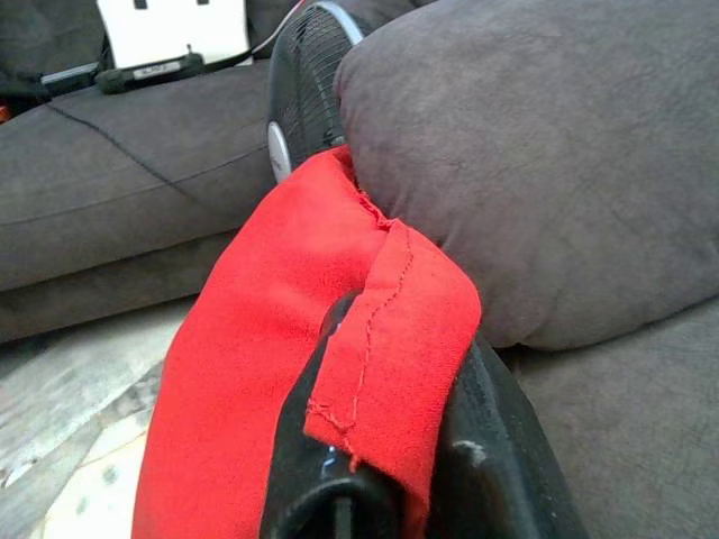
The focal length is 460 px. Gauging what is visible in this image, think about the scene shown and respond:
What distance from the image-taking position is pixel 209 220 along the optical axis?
0.800 m

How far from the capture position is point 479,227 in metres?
0.208

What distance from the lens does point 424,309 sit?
6.7cm

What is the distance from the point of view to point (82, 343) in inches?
38.80

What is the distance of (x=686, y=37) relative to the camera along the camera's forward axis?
0.751 feet

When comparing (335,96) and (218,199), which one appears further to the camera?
(218,199)

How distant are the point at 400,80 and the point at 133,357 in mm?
867

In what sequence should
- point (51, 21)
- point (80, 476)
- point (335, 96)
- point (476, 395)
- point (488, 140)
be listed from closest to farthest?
1. point (476, 395)
2. point (488, 140)
3. point (335, 96)
4. point (80, 476)
5. point (51, 21)

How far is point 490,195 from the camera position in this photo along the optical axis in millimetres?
207

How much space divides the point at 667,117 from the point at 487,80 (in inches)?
3.41

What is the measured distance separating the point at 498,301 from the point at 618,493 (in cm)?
9.0

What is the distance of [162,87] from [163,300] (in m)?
0.410

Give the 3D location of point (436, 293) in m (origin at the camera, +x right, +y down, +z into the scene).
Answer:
(0.012, 0.004, 0.070)

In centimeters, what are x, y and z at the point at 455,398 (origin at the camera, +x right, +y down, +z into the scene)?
(1.3, 1.8, 6.1)

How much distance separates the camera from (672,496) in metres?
0.169

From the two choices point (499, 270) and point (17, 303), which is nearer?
point (499, 270)

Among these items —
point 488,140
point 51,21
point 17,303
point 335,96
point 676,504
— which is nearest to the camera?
point 676,504

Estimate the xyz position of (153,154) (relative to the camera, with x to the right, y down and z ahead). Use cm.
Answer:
(-33.1, -18.1, 74.1)

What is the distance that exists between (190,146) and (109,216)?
7.17 inches

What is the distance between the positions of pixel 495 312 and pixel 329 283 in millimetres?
122

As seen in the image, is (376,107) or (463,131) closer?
(463,131)

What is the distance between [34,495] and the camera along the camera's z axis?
0.710 metres

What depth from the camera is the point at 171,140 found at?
2.439ft
